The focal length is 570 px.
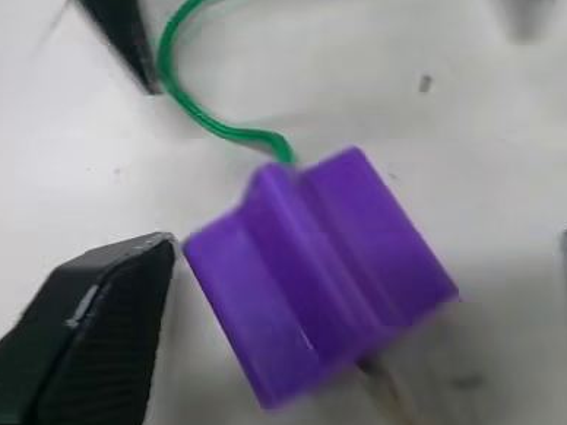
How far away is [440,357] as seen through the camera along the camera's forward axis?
0.094 m

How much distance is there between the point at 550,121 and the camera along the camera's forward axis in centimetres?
10.4

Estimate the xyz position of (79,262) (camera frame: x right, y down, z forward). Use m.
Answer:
(-0.030, 0.007, 0.085)

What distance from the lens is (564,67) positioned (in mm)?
107

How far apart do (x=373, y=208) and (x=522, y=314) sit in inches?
1.22

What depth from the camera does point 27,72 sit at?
0.402 feet

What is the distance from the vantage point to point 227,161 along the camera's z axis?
0.364ft

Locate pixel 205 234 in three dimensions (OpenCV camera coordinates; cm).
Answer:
(-1.3, 0.4, 9.5)

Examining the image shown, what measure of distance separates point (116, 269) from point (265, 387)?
0.089ft

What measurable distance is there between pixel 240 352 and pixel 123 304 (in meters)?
0.019

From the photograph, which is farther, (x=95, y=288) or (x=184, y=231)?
(x=184, y=231)

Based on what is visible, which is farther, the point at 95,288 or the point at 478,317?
the point at 478,317

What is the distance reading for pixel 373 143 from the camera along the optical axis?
0.108m

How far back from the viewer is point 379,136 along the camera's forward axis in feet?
0.356

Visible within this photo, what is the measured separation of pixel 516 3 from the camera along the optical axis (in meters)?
0.114

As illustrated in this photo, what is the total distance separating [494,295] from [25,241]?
0.281 feet

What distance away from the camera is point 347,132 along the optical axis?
0.110 m

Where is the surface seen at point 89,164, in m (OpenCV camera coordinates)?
(-0.038, -0.009, 0.114)

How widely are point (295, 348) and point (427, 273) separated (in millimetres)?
25

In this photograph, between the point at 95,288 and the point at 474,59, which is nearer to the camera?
the point at 95,288

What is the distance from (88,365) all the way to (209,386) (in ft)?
0.103
